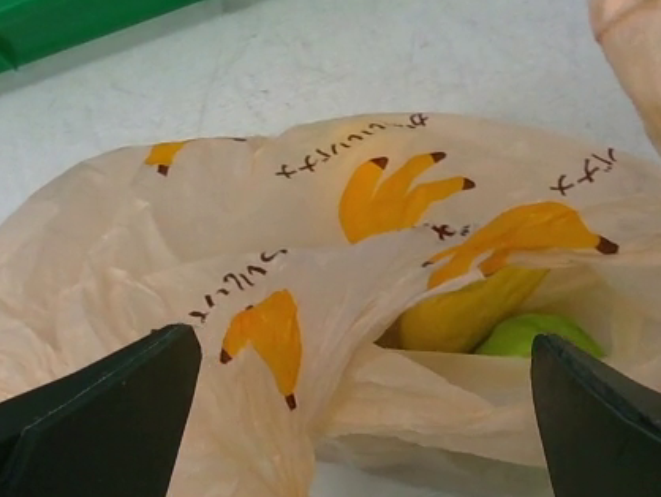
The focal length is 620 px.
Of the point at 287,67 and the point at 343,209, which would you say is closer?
the point at 343,209

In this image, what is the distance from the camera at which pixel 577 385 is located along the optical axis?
0.110 meters

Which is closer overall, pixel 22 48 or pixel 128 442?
pixel 128 442

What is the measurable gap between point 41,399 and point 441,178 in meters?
0.196

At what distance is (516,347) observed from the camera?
266mm

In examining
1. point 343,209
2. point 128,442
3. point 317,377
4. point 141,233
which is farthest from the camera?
point 343,209

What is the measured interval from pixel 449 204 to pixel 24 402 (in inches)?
7.40

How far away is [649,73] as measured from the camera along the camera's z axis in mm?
122

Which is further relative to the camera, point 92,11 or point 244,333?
point 92,11

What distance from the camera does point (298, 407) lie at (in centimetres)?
18.2

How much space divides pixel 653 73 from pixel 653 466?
0.264 ft

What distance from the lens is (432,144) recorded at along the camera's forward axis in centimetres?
28.0

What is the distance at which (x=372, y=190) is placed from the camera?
0.894 ft

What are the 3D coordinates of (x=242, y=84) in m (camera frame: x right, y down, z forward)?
(-0.053, -0.101, 0.394)

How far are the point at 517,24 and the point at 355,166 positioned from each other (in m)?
0.170

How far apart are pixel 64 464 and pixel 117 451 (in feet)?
0.060

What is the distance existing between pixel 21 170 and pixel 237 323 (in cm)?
28.1

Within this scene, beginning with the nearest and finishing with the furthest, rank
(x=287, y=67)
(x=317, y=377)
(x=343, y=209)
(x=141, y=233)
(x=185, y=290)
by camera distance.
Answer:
(x=317, y=377), (x=185, y=290), (x=141, y=233), (x=343, y=209), (x=287, y=67)

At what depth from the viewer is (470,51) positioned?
37.3 centimetres

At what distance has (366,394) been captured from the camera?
19.0cm

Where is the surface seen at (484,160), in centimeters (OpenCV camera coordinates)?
(6.7, -3.8, 26.7)

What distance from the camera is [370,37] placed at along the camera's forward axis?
1.269 feet

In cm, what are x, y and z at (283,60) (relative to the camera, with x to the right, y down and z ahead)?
(-2.8, -11.6, 39.3)
